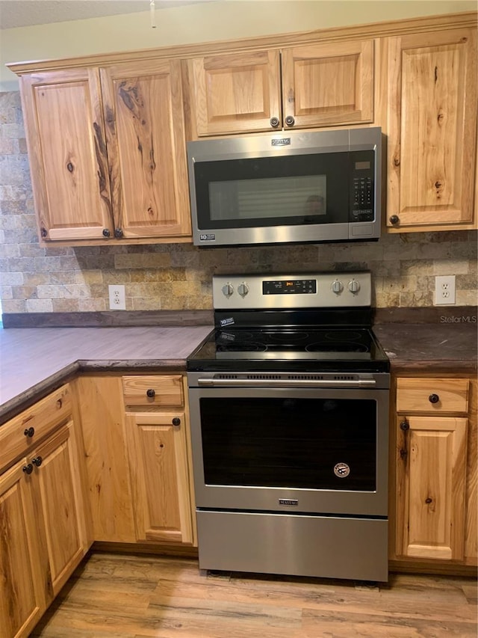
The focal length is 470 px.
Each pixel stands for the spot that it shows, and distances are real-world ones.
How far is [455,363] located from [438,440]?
0.30 m

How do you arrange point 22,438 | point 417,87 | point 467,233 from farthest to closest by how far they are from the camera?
point 467,233, point 417,87, point 22,438

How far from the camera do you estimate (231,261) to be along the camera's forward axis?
2270 millimetres

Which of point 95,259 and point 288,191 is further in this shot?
point 95,259

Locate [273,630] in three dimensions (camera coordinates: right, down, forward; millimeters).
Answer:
(122, 1098, 1640)

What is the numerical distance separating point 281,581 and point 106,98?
2.11 metres

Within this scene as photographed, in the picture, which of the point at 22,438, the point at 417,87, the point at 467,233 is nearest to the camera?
the point at 22,438

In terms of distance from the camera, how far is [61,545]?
5.63 ft

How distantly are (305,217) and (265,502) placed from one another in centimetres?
113

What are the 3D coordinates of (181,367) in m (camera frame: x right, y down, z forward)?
(-0.22, 0.19, 1.77)

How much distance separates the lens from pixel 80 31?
7.29ft

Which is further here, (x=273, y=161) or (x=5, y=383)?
(x=273, y=161)

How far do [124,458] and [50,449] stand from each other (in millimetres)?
335

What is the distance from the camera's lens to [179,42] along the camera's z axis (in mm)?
2160

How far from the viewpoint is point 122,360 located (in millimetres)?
1791

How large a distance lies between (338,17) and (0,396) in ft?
6.66

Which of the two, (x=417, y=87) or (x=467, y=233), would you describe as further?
(x=467, y=233)

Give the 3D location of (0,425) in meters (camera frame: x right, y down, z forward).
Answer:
(-0.69, 0.31, 1.35)

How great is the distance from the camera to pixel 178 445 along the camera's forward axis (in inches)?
72.4

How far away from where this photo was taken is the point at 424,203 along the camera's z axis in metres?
1.85

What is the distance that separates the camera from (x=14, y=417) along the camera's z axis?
1424 millimetres

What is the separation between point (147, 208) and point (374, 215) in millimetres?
948

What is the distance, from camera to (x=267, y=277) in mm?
2145
